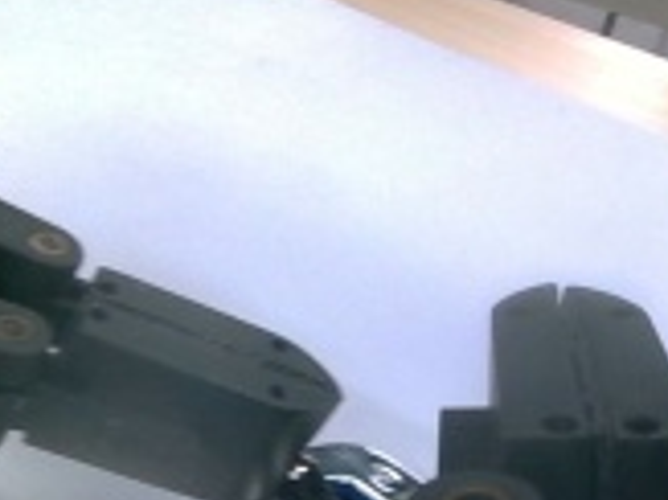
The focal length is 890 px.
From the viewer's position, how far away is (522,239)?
0.246 meters

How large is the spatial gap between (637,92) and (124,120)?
200mm

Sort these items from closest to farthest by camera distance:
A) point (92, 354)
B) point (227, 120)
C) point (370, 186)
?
point (92, 354)
point (370, 186)
point (227, 120)

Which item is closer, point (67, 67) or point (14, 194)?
point (14, 194)

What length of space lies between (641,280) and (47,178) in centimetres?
17.3

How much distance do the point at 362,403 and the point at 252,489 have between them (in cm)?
6.3

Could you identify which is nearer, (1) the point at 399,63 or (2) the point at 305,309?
(2) the point at 305,309

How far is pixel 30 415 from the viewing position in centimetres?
12.7

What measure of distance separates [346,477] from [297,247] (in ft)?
0.322

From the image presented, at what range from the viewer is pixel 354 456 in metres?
0.164

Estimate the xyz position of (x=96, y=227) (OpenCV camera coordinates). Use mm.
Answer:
(-63, -6, 257)

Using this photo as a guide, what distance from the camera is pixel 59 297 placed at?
5.28 inches

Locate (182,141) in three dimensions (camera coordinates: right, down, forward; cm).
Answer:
(-4.6, -3.3, 29.2)

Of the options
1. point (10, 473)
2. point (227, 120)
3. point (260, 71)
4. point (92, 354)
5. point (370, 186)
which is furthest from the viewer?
point (260, 71)

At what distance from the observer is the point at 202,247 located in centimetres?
24.8

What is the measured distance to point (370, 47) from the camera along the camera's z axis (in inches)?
13.59

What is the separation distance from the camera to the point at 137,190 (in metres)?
0.271

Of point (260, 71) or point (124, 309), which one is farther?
point (260, 71)

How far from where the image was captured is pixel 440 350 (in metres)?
0.212

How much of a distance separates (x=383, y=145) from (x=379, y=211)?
36 mm

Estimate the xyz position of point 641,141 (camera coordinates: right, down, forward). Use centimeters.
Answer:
(10.2, -3.6, 28.6)

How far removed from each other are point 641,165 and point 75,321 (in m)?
0.201

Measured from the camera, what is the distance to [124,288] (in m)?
0.137
